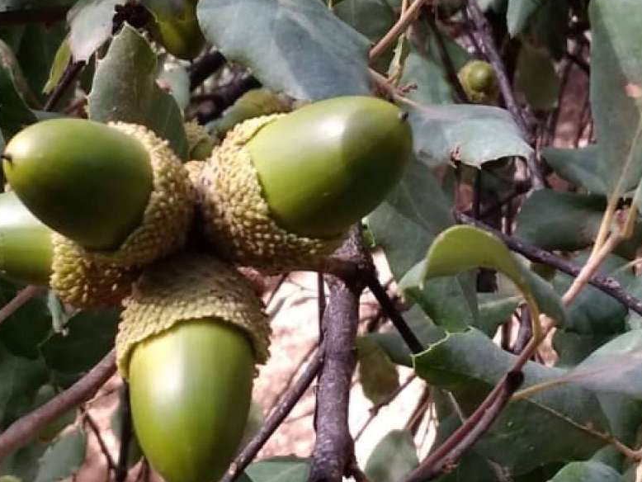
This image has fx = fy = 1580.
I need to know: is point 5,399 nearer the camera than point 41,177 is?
No.

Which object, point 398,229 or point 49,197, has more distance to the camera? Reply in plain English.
In terms of distance to the camera, between point 398,229 and point 49,197 the larger belongs to point 398,229.

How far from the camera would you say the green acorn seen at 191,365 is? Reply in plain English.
The distance from the camera to the green acorn seen at 191,365 is 20.1 cm.

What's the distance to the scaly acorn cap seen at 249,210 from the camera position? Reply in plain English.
Relative to the camera, the scaly acorn cap seen at 249,210 sits at a depth of 20.7 cm.

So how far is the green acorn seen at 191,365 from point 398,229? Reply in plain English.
Taking depth into account, the green acorn seen at 191,365 and point 398,229 are 4.6 cm apart.

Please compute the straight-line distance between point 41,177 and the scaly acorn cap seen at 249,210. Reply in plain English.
The real-world distance between point 41,177 and the scaly acorn cap seen at 249,210 is approximately 2.9 cm.

